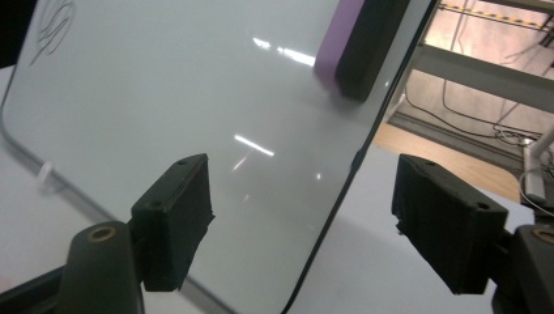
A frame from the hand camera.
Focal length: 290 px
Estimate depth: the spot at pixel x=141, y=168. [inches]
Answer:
Around 10.0 in
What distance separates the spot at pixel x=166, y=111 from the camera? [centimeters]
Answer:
Around 24.7 cm
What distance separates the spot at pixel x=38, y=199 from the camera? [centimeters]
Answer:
Around 30.3 cm
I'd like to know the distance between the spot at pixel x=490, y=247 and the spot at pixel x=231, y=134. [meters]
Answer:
Around 0.181 m
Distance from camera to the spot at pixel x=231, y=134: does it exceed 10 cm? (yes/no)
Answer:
Yes
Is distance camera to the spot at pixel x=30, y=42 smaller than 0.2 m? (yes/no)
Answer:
No
